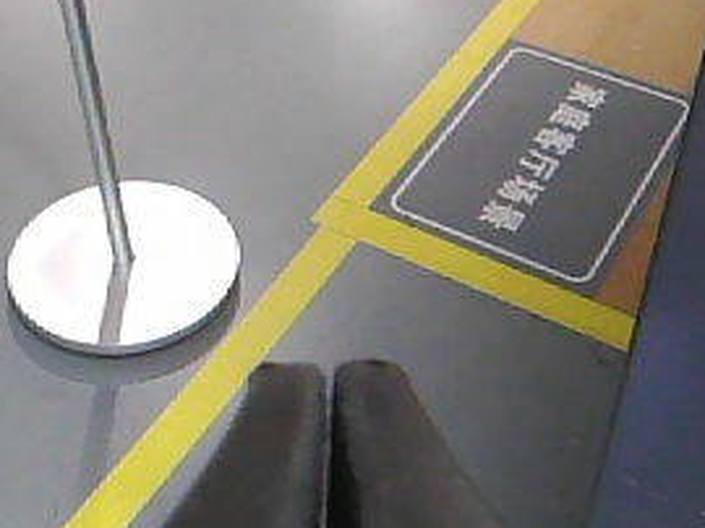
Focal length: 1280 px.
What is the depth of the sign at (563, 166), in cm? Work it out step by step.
True size ≈ 29.9 cm
Endpoints: (448, 119), (646, 200)
Apparent size = √((646 − 448)² + (200 − 119)²) = 214 px
Distance = focal length × true size ÷ apparent size = 1280 × 29.9 ÷ 214 = 178.8 cm
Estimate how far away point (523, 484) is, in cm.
135.2
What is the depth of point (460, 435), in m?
1.40
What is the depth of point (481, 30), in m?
1.99
